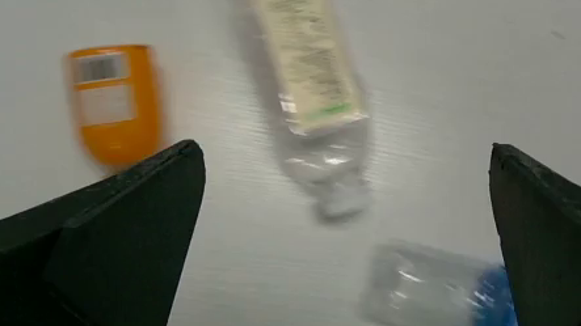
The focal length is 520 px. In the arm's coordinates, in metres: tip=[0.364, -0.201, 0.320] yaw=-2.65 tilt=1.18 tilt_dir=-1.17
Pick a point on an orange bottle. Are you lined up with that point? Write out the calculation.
Orange bottle: at (112, 77)
Where the gripper would land if lowered straight down: (283, 214)
Gap right in the image ≈ -0.131 m
Gap up in the image ≈ 0.092 m
Image right, in the arm's axes = (cos(yaw), sin(yaw)) = (cos(-2.65), sin(-2.65)) = (-0.882, -0.472)
Image up, in the arm's axes = (-sin(yaw), cos(yaw)) = (0.472, -0.882)
Move = gap right · image right + gap up · image up = -0.131 · (-0.882, -0.472) + 0.092 · (0.472, -0.882) = (0.159, -0.019) m
New position = tip + move = (0.364, -0.201) + (0.159, -0.019) = (0.523, -0.220) m
Distance to move = √(0.159² + (-0.019)²) = 0.160 m
Lined up (within 0.02 m)? 0.160 ≥ 0.02, so no
